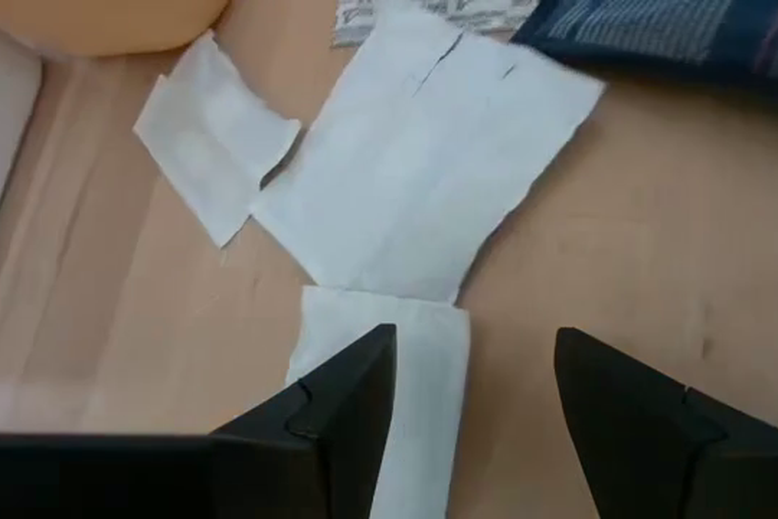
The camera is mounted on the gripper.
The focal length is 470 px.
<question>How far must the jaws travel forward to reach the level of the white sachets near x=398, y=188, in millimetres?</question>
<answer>46</answer>
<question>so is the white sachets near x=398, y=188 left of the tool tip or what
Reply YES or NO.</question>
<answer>YES</answer>
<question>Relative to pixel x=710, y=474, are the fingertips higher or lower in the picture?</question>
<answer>higher</answer>
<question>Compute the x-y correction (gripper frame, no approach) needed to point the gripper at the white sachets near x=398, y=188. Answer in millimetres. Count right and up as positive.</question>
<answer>(-21, 28)</answer>
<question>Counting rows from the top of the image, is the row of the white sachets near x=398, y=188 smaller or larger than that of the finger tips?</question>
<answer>smaller</answer>
